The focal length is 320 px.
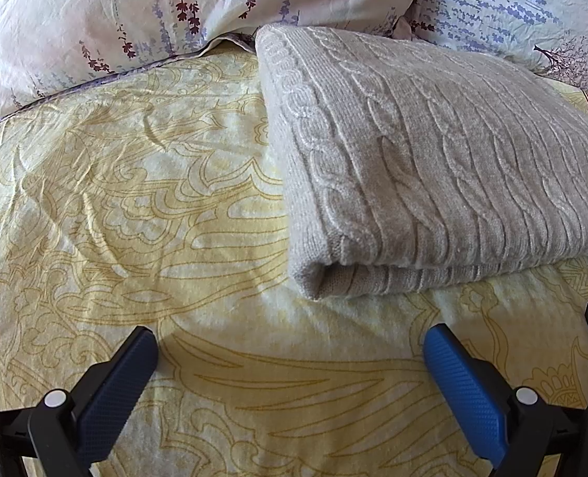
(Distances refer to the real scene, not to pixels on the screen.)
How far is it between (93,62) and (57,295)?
23.7 centimetres

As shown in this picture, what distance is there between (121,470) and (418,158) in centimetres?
15.6

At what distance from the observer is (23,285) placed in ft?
0.391

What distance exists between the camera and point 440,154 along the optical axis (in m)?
0.113

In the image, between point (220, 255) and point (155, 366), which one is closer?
point (155, 366)

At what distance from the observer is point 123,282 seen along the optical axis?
125mm

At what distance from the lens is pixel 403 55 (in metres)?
0.161

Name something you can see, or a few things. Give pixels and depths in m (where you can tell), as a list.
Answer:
- yellow patterned bedspread [86, 226]: 0.144 m
- grey cable-knit sweater [449, 152]

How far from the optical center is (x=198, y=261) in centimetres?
13.3

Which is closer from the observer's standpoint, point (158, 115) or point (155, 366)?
point (155, 366)

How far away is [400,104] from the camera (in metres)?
0.118

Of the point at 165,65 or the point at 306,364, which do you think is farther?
the point at 165,65

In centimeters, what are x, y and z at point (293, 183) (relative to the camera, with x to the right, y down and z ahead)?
(0.0, -1.9, 10.9)

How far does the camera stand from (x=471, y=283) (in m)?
0.125

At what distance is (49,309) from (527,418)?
0.591 feet

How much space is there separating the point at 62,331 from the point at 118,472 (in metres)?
0.065

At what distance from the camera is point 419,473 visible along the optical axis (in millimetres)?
79

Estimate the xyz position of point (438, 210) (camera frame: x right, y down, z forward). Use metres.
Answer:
(0.050, -0.010, 0.103)
